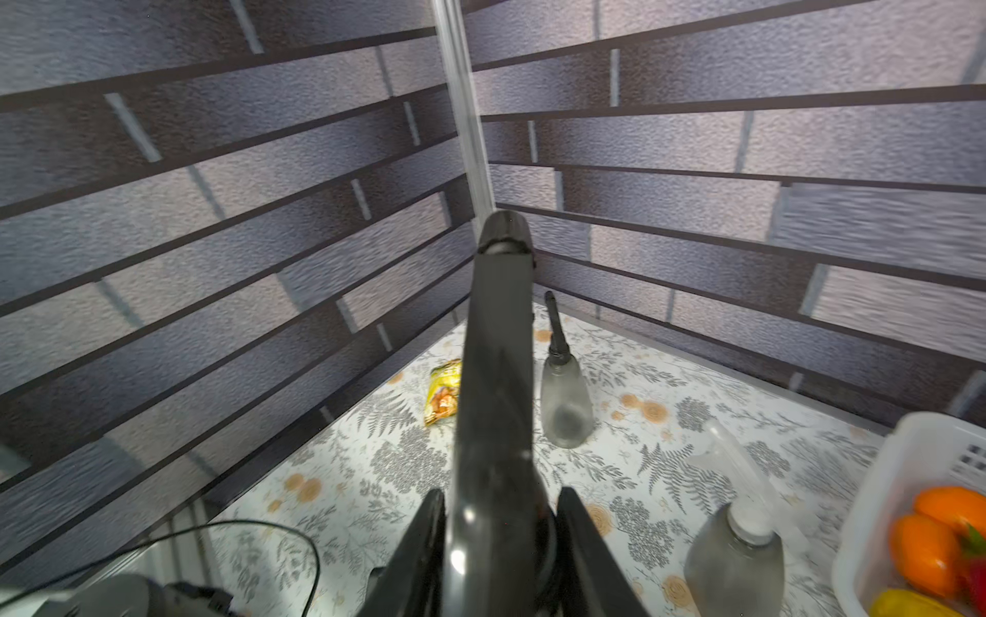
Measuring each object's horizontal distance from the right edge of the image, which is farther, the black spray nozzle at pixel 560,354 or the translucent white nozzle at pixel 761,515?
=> the black spray nozzle
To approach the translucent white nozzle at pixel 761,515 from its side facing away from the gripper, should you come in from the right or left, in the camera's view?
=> right
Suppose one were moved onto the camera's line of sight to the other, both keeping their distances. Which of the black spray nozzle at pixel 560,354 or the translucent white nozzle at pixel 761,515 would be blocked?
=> the black spray nozzle
